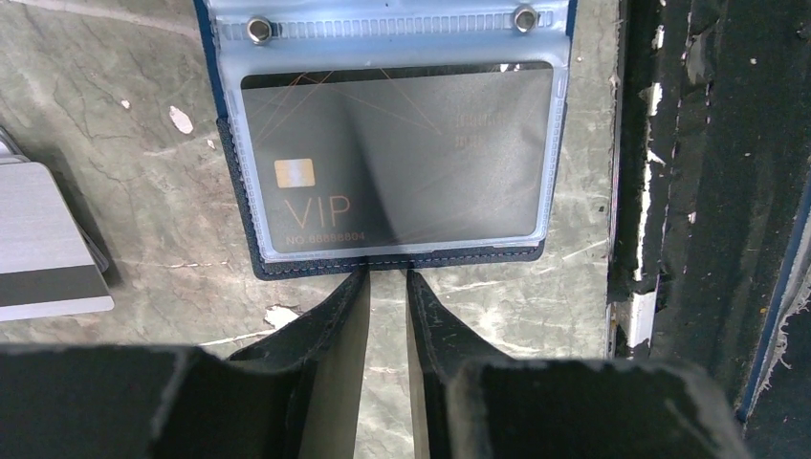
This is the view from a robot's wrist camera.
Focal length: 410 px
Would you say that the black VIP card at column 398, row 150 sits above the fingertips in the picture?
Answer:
yes
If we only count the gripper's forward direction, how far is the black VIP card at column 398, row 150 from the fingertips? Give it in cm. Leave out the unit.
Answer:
1.4
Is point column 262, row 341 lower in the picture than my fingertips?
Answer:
yes
